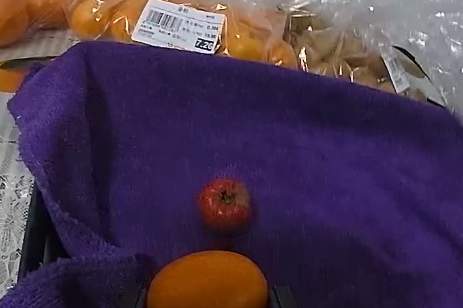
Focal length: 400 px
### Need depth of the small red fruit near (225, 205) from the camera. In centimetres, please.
Looks like 16.2 cm.

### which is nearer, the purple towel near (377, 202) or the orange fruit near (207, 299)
The orange fruit is nearer.

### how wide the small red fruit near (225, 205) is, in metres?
Close to 0.021 m.

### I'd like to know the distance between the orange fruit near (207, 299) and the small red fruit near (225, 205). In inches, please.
~2.4 in

